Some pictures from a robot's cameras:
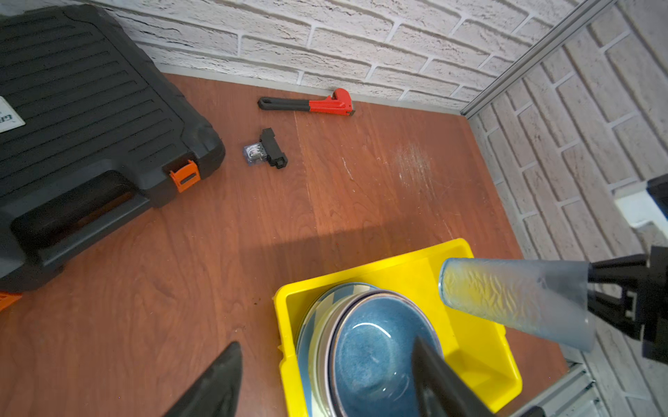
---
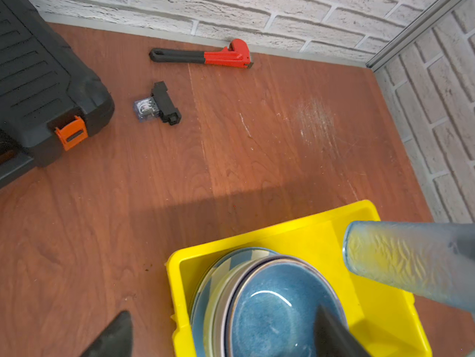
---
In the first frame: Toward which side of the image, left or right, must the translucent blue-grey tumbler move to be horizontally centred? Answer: Left.
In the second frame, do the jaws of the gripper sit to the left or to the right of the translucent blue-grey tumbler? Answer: Left.
